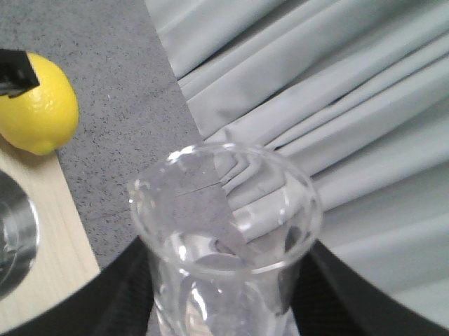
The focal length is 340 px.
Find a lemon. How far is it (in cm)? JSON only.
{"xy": [38, 119], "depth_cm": 26.6}
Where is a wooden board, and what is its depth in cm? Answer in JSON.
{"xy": [64, 266], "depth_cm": 29.2}
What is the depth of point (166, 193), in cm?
10.6
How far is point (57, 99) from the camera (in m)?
0.277
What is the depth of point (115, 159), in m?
0.421
